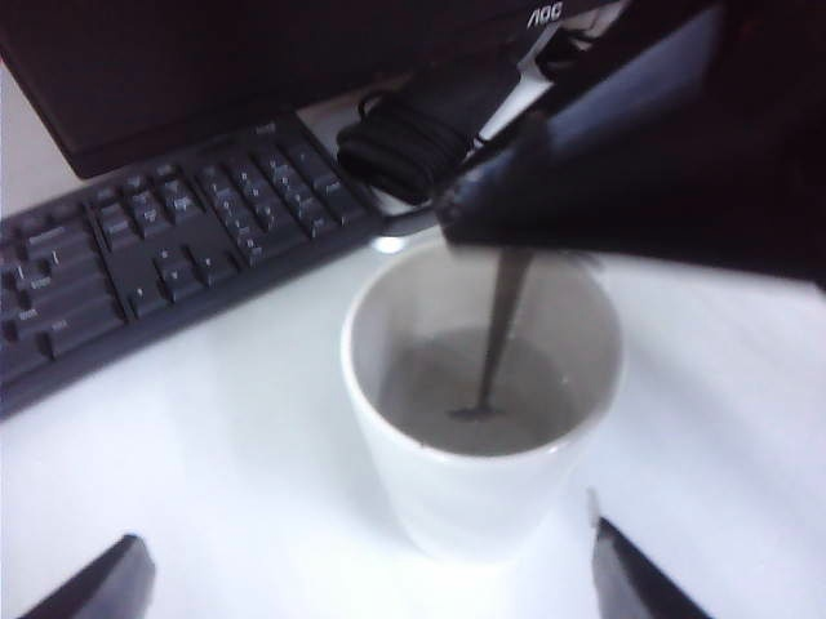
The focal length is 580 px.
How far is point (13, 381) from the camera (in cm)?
29.0
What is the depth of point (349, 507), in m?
0.269
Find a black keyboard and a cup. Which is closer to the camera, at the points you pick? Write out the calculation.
Black keyboard: at (116, 263), depth: about 33.3 cm
Cup: at (471, 484), depth: about 16.2 cm
Depths: 16.2 < 33.3
Closer to the camera: cup
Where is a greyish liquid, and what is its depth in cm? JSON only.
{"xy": [431, 381], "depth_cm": 25.8}
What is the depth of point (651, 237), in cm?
12.3
